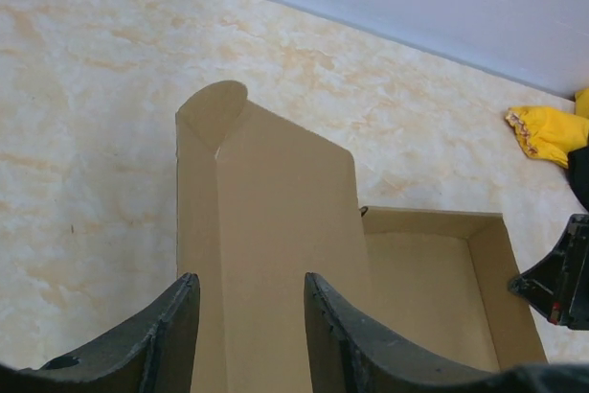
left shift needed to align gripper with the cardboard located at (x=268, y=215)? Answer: no
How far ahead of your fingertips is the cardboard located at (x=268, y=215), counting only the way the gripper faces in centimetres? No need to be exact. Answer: around 12 centimetres
